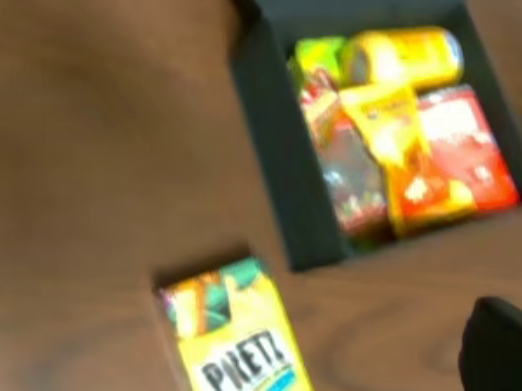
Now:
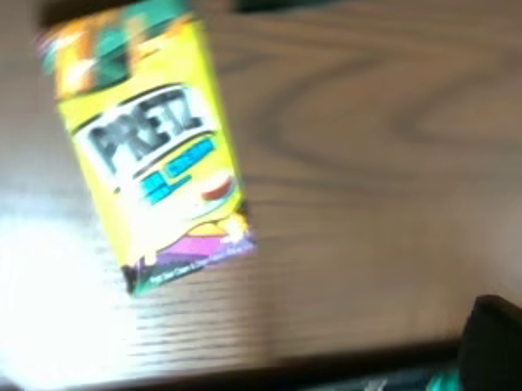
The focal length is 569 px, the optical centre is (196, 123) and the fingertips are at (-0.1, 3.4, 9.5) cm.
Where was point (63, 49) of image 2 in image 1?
[183, 299]
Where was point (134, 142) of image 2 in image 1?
[238, 375]
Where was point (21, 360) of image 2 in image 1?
out of view
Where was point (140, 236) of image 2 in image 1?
out of view
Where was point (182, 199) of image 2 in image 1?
out of view
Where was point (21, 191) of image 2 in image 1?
out of view
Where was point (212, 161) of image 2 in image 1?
[296, 389]
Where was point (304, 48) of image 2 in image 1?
[346, 300]
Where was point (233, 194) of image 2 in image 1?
out of view
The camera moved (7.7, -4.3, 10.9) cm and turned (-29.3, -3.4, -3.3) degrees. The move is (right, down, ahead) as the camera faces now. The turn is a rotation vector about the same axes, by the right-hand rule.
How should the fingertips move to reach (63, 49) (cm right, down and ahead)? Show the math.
Match in image 1: (183, 299)
Lens distortion: small
Corrected for the turn = (183, 299) rotated by (29.3, 3.4, 3.3) degrees = (216, 1)
Shift in x = 216 - 63 = 153 px
Pixels from centre = 216 - 196 = 20 px
Depth = (focal length · move right - pixels from centre · move ahead) / shift = (569 · 7.7 - 20 · 10.9) / 153 = (4381.3 - 218) / 153 = 4163.3 / 153 = 27.2 cm
Right of the camera = (x - centre x) · depth / focal length = (63 - 196) · 27.2 / 569 = -6.4 cm
Down from the camera = (y - centre y) · depth / focal length = (49 - 123) · 27.2 / 569 = -3.5 cm
From the fingertips = (right, down, depth) - fingertips = (-6.4, -3.5, 27.2) - (-0.1, 3.4, 9.5) = (-6.3, -6.9, 17.7) cm
Between the fingers? no
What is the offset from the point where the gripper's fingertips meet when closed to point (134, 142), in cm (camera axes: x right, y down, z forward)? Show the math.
Match in image 1: (238, 375)
Lens distortion: small
Corrected for the turn = (238, 375) rotated by (29.3, 3.4, 3.3) degrees = (263, 72)
Shift in x = 263 - 134 = 129 px
Pixels from centre = 263 - 196 = 67 px
Depth = (focal length · move right - pixels from centre · move ahead) / shift = (569 · 7.7 - 67 · 10.9) / 129 = (4381.3 - 730.3) / 129 = 3651 / 129 = 28.3 cm
Right of the camera = (x - centre x) · depth / focal length = (134 - 196) · 28.3 / 569 = -3.1 cm
Down from the camera = (y - centre y) · depth / focal length = (142 - 123) · 28.3 / 569 = 0.9 cm
From the fingertips = (right, down, depth) - fingertips = (-3.1, 0.9, 28.3) - (-0.1, 3.4, 9.5) = (-3.0, -2.5, 18.8) cm
Between the fingers? no
